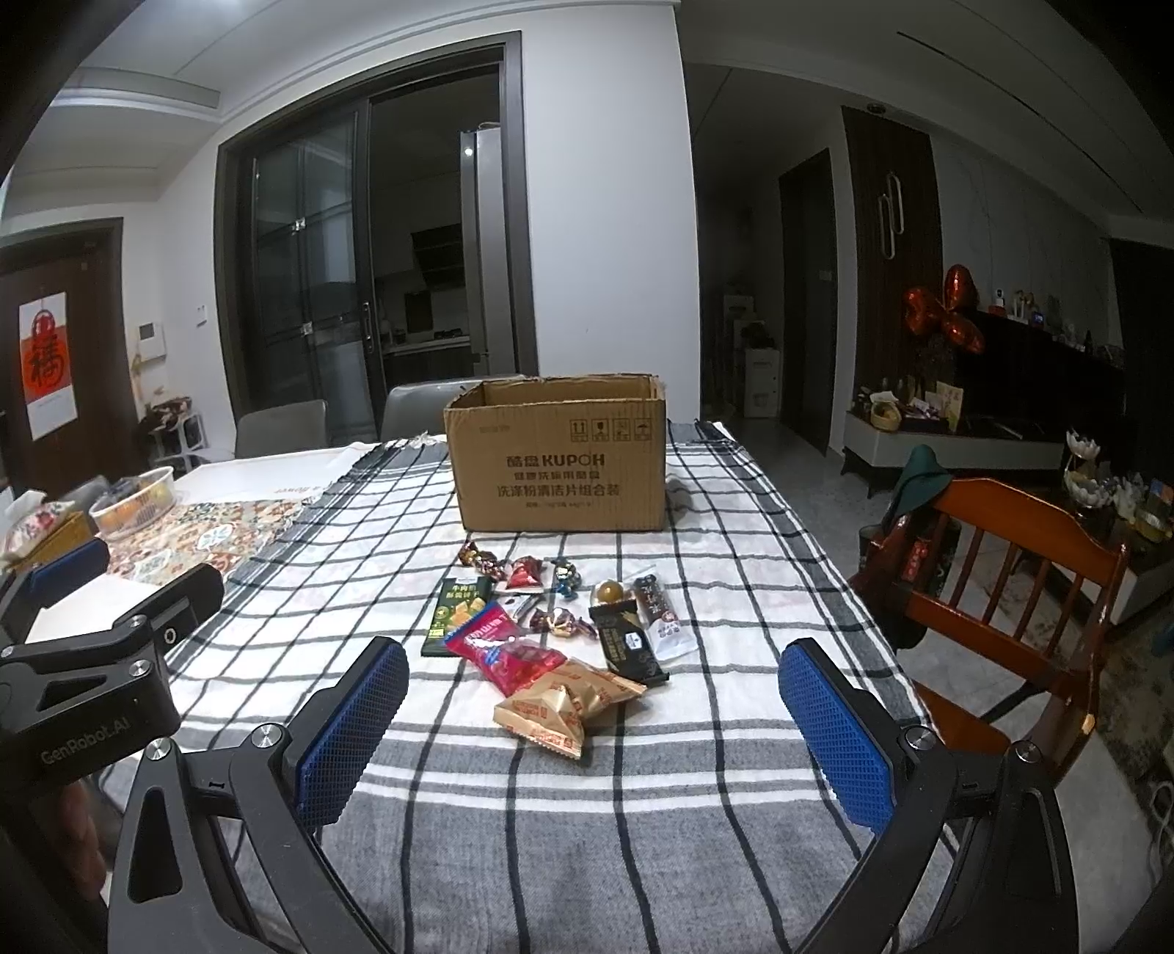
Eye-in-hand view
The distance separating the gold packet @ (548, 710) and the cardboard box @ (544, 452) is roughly 28.1 centimetres.
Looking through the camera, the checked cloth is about 19.5 centimetres away.
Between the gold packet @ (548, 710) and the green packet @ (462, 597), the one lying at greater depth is the green packet.
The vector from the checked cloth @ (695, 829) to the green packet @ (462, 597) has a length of 26.5 centimetres.
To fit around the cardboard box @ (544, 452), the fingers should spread 22.8 centimetres.
